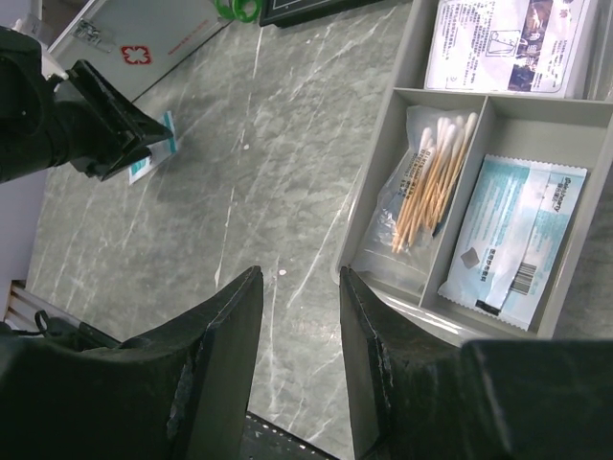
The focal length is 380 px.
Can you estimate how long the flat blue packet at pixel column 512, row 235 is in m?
0.103
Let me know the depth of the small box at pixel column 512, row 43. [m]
0.234
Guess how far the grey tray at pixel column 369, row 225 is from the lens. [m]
0.281
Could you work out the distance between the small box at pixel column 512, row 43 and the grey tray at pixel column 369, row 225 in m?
0.149
